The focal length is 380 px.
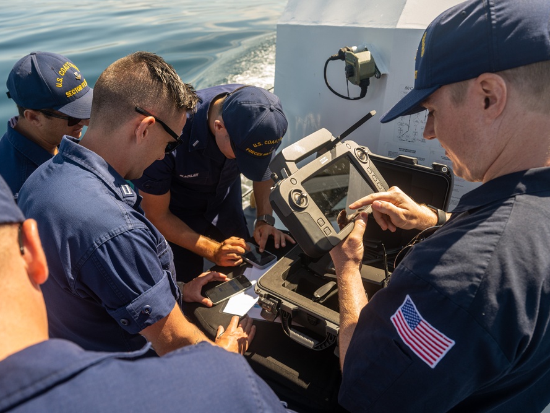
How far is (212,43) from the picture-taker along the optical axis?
255 inches

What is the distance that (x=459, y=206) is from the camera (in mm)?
933

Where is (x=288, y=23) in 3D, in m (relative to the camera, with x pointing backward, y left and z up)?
(-2.61, -0.09, 1.25)

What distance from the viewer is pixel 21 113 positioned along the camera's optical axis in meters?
2.02

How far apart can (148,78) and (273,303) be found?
3.07 feet

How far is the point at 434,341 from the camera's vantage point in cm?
79

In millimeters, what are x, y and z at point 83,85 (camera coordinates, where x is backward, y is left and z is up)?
(-2122, 1070, 678)

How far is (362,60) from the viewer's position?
6.56 ft

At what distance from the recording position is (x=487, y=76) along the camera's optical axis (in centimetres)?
83

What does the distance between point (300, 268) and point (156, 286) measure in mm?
639

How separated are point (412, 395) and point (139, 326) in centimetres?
77

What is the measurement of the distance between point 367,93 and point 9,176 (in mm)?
1945

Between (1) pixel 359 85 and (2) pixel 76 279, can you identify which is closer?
(2) pixel 76 279

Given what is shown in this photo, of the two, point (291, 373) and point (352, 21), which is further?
point (352, 21)

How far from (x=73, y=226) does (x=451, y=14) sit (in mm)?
1115

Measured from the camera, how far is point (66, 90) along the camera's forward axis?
6.56ft

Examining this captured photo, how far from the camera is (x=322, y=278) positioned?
1507 millimetres

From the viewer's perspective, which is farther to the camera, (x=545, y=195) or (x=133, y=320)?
(x=133, y=320)

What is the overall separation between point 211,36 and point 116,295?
6.58m

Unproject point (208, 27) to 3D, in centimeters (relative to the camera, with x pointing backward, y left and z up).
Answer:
(-731, 127, 343)

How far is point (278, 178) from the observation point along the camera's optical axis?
141 cm

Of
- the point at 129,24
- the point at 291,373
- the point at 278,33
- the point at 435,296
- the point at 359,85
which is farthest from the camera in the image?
the point at 129,24

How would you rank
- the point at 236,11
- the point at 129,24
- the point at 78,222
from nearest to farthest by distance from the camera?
the point at 78,222 → the point at 129,24 → the point at 236,11
